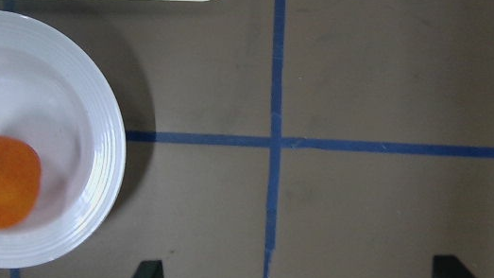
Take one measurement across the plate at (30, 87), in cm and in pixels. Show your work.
Real size ~ 21.6 cm
Edge pixels: (42, 23), (42, 263)
Apparent size = 263 - 23 = 240 px
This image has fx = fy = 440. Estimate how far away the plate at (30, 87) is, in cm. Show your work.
Distance = focal length * real size / apparent size = 440 * 21.6 / 240 = 39.6 cm
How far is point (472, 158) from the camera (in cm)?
40.4
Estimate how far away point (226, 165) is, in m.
0.408
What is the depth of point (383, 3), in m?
0.389
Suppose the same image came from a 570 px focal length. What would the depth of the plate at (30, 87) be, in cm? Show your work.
Distance = focal length * real size / apparent size = 570 * 21.6 / 240 = 51.3 cm
